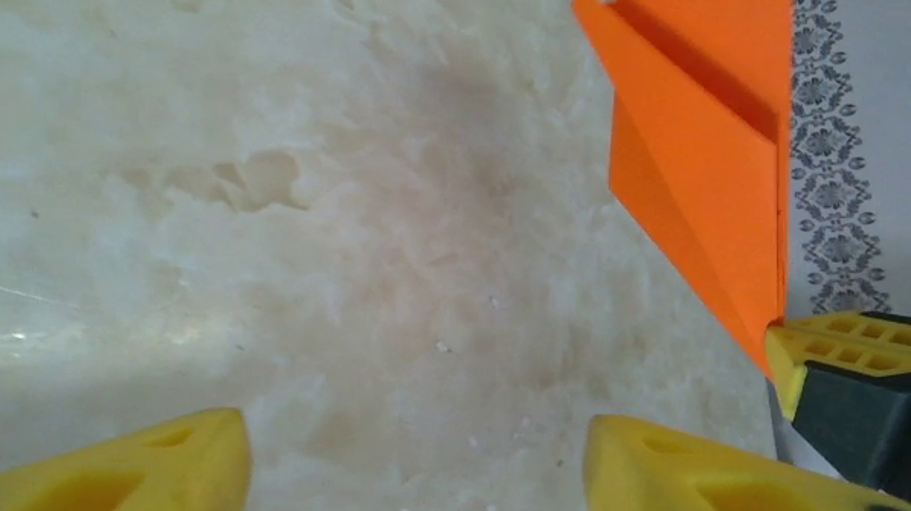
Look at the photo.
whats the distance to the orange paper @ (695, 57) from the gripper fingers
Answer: 214 mm
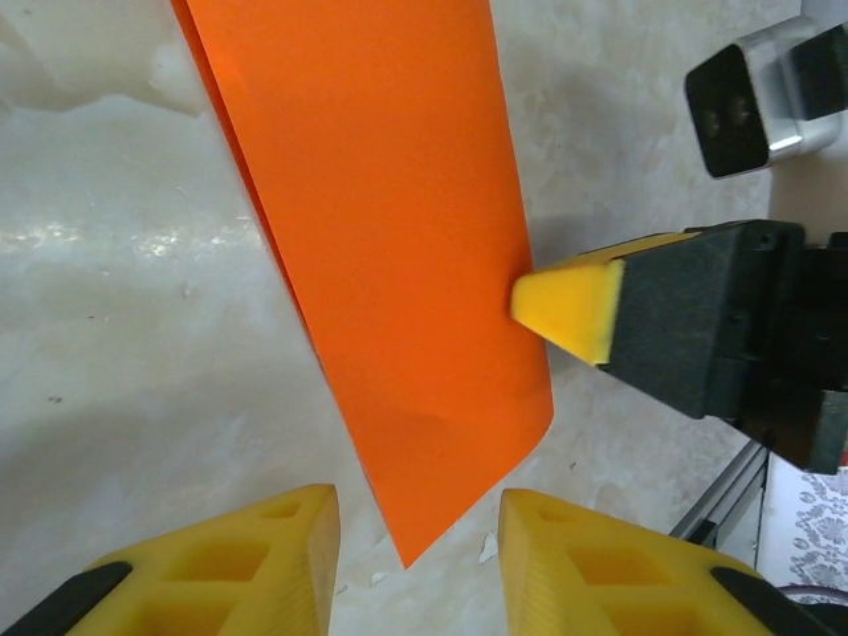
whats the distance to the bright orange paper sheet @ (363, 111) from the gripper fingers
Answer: 108 mm
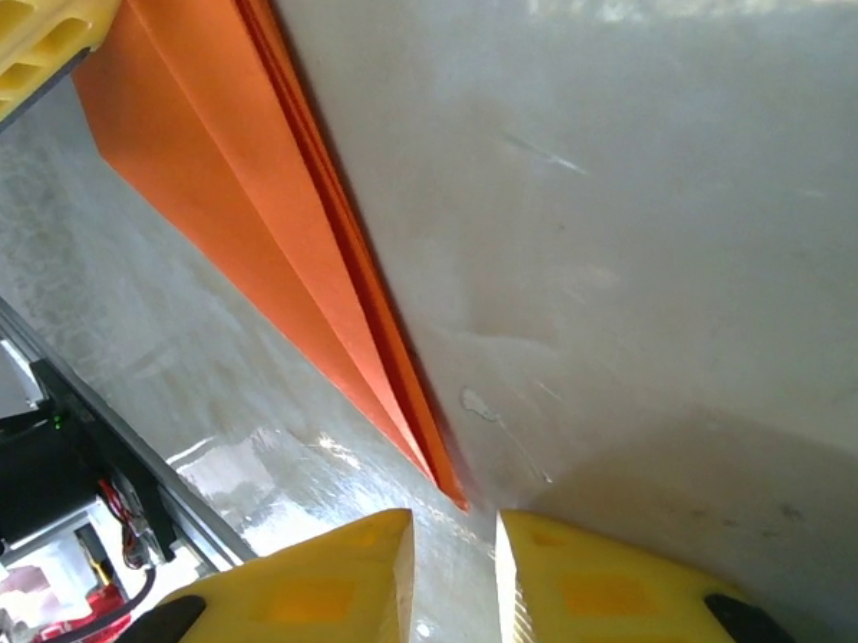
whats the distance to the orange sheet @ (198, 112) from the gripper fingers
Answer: 91 mm
